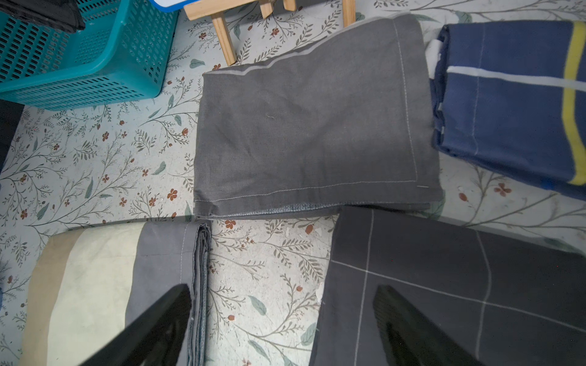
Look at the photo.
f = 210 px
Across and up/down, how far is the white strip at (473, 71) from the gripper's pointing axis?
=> right: 19.1 cm, up: 8.7 cm
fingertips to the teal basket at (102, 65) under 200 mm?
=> no
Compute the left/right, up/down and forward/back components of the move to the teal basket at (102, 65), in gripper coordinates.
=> left: 23.3 cm, up: 9.3 cm, forward: 22.7 cm
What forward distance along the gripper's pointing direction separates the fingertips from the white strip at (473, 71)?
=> 17.3 cm
